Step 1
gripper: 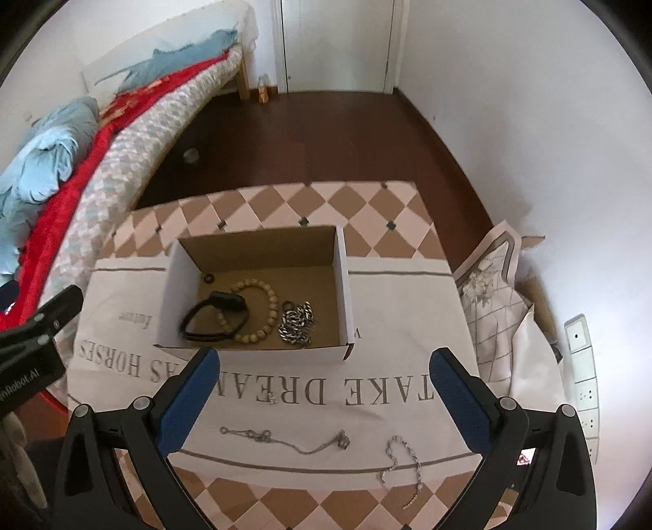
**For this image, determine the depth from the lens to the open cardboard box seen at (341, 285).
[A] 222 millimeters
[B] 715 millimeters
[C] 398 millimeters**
A

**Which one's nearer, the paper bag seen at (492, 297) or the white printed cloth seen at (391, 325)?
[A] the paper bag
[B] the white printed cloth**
B

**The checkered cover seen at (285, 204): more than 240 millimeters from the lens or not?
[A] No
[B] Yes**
B

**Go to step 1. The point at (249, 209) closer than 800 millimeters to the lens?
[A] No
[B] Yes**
B

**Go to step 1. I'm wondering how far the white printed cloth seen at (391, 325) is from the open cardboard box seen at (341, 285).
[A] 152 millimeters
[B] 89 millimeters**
B

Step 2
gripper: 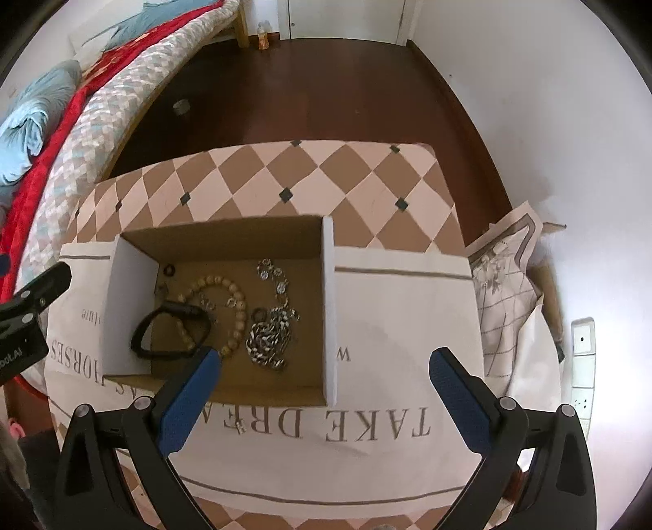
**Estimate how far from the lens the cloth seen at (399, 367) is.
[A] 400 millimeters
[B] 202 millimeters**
B

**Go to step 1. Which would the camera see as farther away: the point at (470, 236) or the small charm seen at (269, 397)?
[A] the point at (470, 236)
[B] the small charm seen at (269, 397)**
A

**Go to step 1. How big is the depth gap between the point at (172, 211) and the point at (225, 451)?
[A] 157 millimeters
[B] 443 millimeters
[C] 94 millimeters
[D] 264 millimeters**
A

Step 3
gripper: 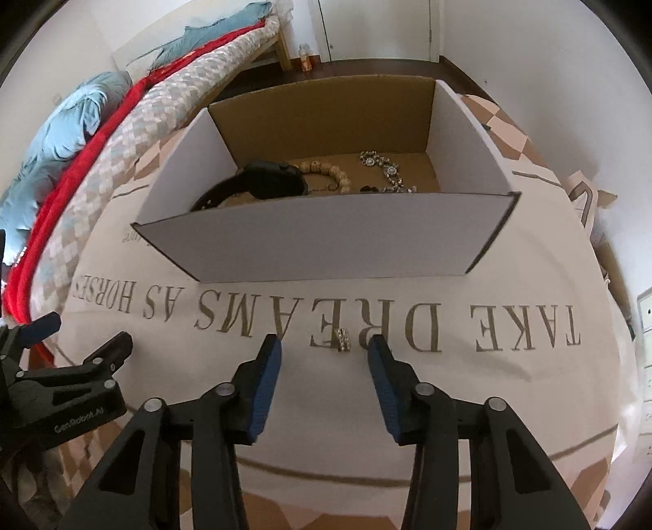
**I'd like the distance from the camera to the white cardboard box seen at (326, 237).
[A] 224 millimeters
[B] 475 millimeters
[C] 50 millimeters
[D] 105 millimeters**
D

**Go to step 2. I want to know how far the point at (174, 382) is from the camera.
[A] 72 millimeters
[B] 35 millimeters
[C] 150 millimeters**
A

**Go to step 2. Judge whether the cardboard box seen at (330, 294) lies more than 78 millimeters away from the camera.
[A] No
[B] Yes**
B

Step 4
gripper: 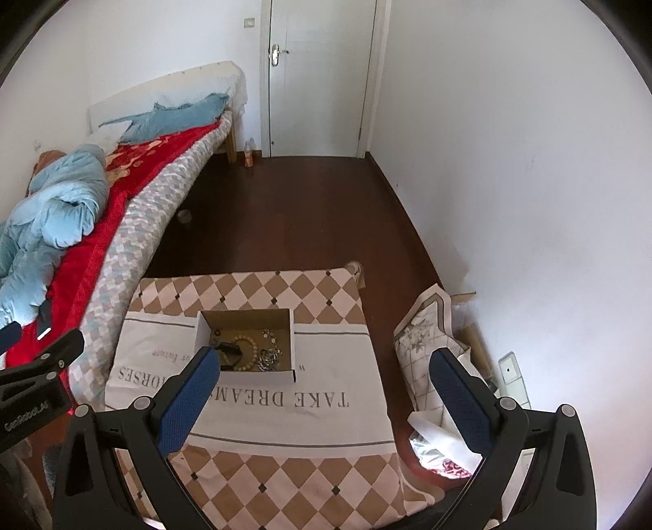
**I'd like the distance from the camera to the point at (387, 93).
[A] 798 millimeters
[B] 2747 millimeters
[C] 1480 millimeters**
C

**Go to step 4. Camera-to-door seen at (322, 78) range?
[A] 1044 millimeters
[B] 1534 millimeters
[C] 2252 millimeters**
B

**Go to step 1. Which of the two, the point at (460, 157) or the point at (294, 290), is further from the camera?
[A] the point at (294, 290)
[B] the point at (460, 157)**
B

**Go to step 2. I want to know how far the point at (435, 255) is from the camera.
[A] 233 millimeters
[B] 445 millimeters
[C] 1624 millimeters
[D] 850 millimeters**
A

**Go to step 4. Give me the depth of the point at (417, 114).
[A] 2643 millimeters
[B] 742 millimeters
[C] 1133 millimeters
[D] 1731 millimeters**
C

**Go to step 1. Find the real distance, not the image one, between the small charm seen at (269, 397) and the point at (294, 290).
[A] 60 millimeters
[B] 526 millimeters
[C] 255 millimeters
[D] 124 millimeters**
D

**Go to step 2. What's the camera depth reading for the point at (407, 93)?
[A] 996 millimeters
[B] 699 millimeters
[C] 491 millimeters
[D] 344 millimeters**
A

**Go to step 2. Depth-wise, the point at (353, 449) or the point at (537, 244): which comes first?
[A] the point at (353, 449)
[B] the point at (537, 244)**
A

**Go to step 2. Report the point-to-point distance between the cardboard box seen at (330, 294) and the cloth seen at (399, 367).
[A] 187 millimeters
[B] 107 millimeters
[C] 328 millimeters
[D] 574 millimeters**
B

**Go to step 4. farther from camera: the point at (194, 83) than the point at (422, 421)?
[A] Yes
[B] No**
A

